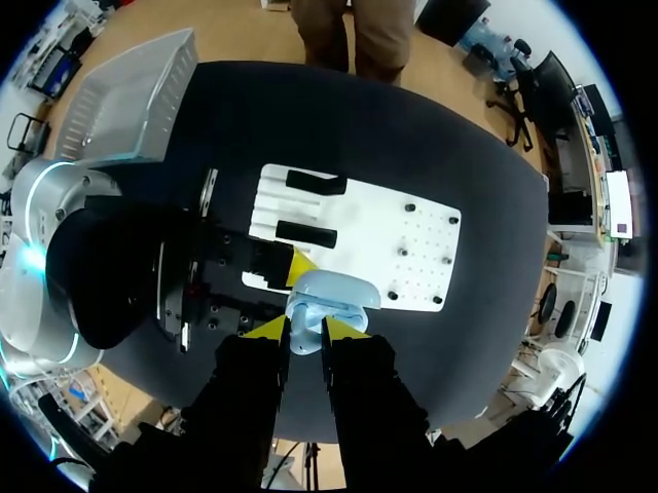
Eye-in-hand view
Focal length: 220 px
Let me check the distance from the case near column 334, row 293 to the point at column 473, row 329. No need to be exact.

372 mm

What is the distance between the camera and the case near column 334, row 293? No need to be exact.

108 mm

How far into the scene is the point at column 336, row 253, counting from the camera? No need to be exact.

272 mm

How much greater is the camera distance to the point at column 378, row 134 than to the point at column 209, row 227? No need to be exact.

159 mm

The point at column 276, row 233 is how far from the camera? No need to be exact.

243 mm

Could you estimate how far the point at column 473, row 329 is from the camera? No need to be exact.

301 mm

